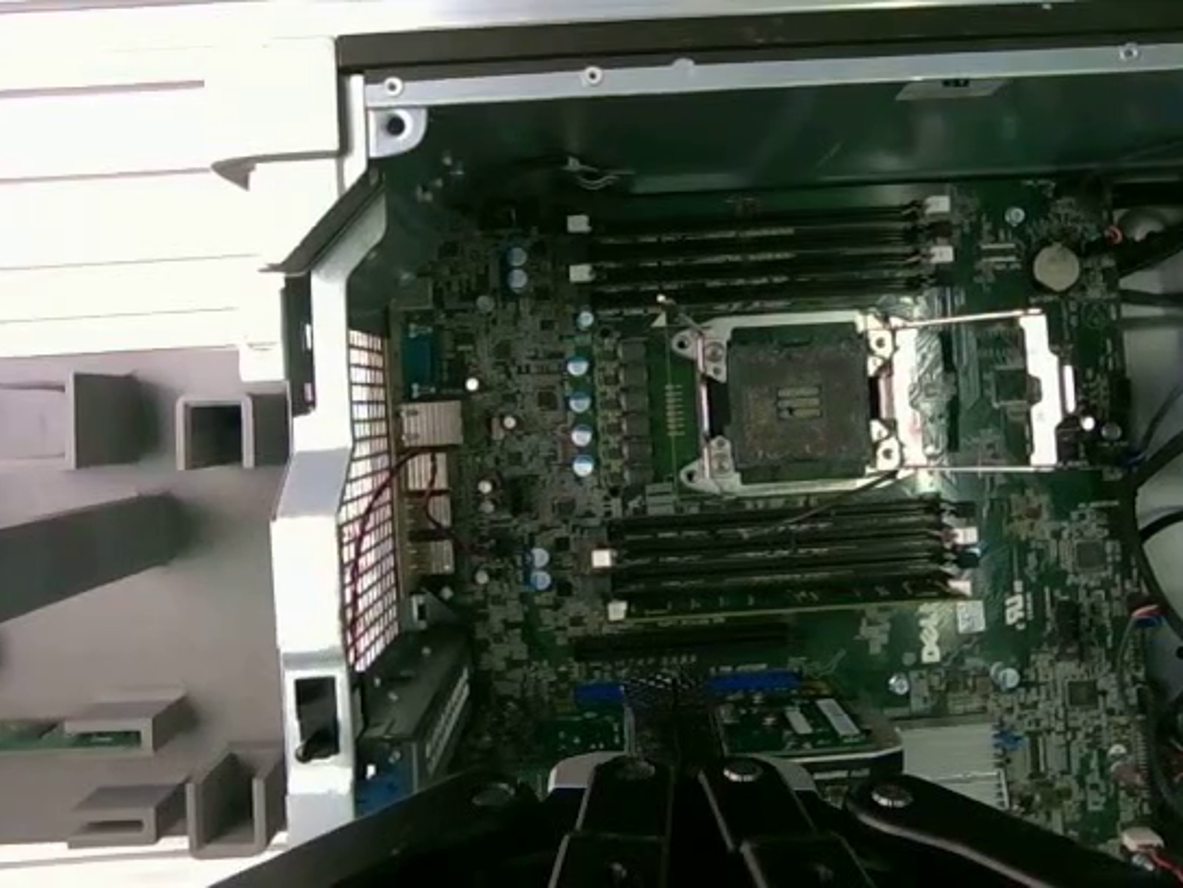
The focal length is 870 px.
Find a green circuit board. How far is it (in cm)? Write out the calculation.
Pixel: (1001, 658)
Edge pixels: (454, 541), (1116, 509)
Size in pixels = sqrt((1116 - 454)^2 + (541 - 509)^2) = 663 px
True size ≈ 28.1 cm
Depth = focal length * true size / size in pixels = 870 * 28.1 / 663 = 36.9 cm
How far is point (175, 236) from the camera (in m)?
0.38
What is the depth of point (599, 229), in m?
0.36
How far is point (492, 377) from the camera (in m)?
0.36
